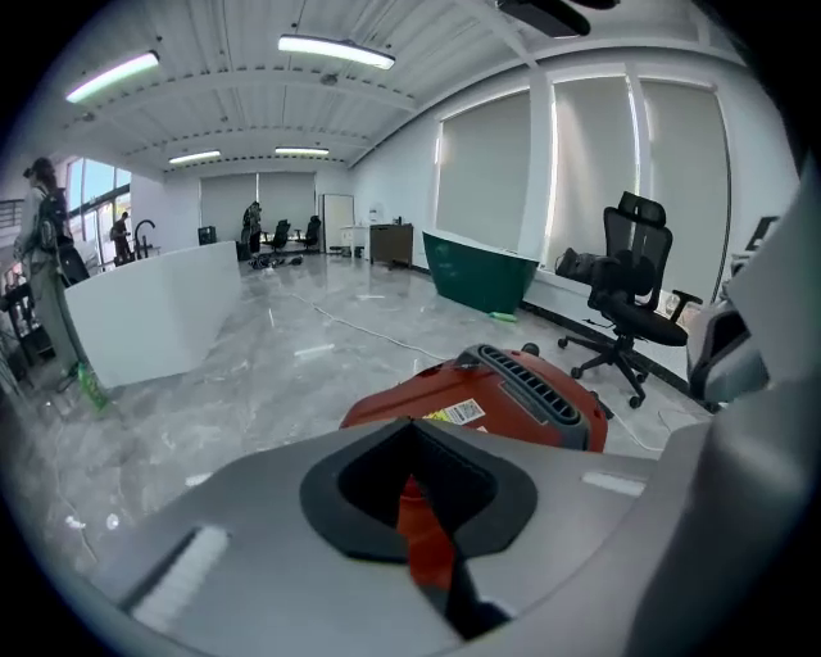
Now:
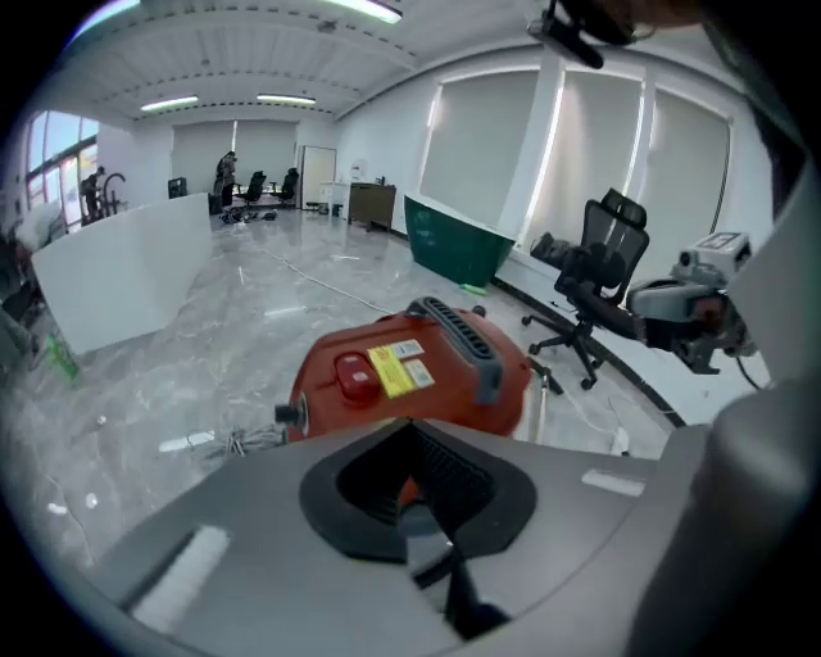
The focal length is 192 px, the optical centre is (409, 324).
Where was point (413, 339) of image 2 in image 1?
[470, 398]
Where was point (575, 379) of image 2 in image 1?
[622, 398]
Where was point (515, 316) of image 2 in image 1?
[550, 339]
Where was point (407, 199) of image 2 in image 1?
[425, 235]
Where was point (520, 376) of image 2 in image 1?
[598, 427]
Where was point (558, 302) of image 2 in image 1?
[594, 318]
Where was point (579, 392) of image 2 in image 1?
[628, 411]
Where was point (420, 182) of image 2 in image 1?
[435, 217]
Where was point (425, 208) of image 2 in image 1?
[443, 241]
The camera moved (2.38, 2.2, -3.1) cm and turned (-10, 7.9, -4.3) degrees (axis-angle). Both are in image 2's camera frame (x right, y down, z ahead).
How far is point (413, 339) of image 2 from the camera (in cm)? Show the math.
Match in image 1: (470, 398)
Lens distortion: small
Corrected for the turn = (470, 398) rotated by (10, -7.9, 4.3) degrees = (436, 363)
Shift in y = 363 - 339 = 24 px
Pixels from centre = 363 - 324 = 39 px
Depth = (focal length * move down - pixels from centre * move ahead) / shift = (192 * 2.2 - 39 * (-3.1)) / 24 = (422.4 - (-120.9)) / 24 = 543.3 / 24 = 22.6 cm
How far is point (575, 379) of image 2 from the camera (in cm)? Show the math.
Match in image 1: (622, 398)
Lens distortion: too large to triangulate
Depth ~ 92.9 cm
